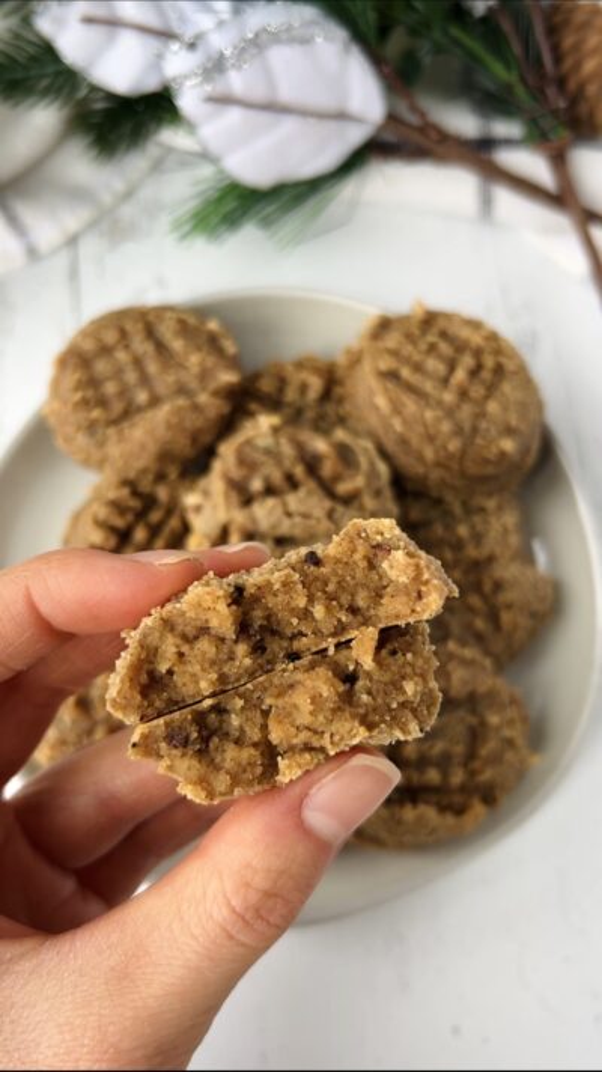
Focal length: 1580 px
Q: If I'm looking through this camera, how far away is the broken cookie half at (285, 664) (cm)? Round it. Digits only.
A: 28
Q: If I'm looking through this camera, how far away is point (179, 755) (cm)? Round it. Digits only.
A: 28
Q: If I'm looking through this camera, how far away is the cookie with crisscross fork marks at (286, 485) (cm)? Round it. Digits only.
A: 36
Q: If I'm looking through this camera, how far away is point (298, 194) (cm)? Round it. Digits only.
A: 42
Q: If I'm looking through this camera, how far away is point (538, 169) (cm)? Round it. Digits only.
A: 43
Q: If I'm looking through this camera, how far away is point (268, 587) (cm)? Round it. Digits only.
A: 28
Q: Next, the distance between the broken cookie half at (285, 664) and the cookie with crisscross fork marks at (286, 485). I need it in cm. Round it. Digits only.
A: 9
